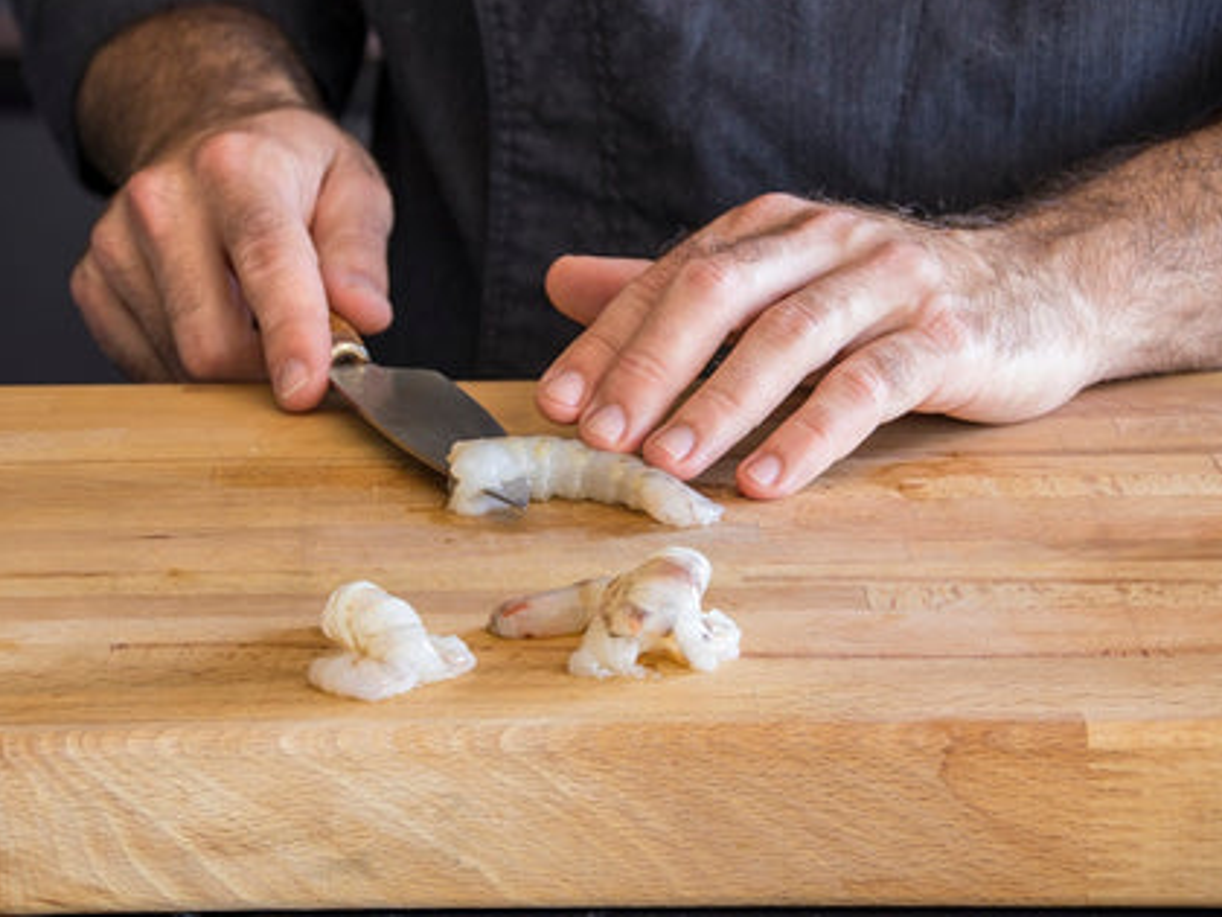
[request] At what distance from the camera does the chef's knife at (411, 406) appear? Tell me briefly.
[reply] Around 77.7 centimeters.
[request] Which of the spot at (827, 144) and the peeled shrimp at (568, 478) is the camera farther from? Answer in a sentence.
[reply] The spot at (827, 144) is farther.
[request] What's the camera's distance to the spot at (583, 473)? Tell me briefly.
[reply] Maybe 73.1 centimeters.
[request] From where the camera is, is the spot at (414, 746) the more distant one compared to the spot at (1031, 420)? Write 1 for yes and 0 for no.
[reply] 0
